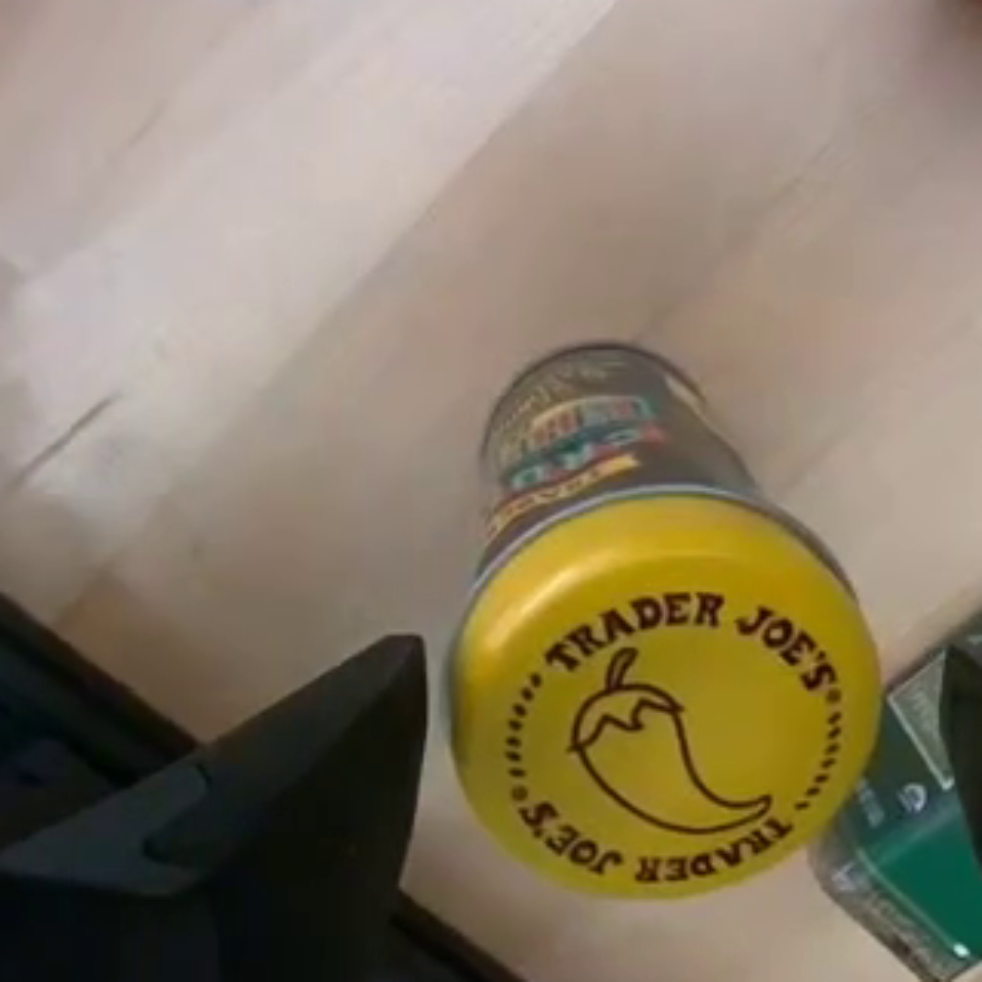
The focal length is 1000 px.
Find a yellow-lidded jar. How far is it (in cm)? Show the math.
Position in the image: (661, 673)
Edges: (473, 596), (875, 665)
Size in the image = √((875 - 473)² + (665 - 596)²) = 408 px
Physical size ≈ 4.6 cm
Depth = focal length · physical size / size in the image = 1000 · 4.6 / 408 = 11.3 cm
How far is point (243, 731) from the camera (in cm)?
8.1
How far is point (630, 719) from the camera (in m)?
0.110
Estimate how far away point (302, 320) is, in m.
0.196
